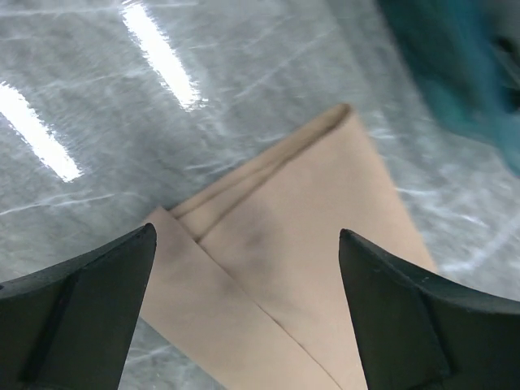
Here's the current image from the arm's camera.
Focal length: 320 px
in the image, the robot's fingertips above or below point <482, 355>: Above.
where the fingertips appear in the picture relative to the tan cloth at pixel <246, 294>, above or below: Above.
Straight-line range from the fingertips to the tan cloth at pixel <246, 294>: 12.4 cm.
